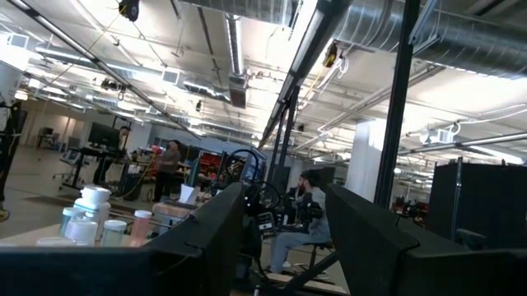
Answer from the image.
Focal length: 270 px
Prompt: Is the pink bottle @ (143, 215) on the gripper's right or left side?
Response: left

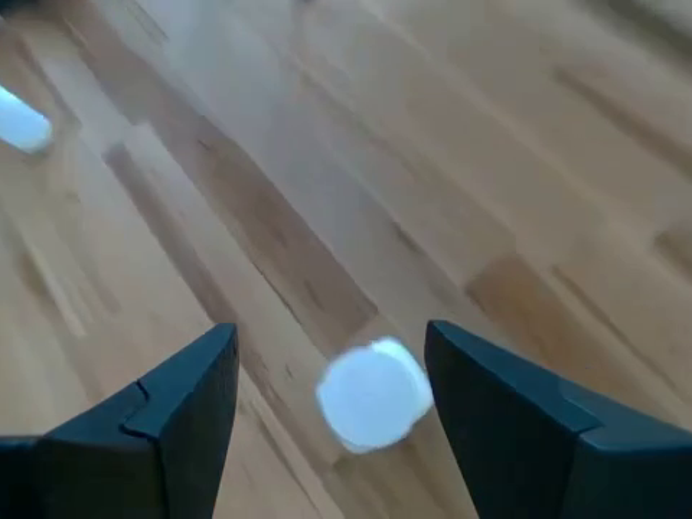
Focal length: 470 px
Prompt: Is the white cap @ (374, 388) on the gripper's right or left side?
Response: right

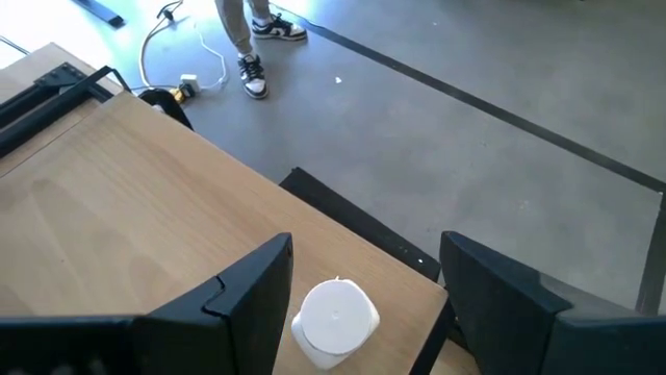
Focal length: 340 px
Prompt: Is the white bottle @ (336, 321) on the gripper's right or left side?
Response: left

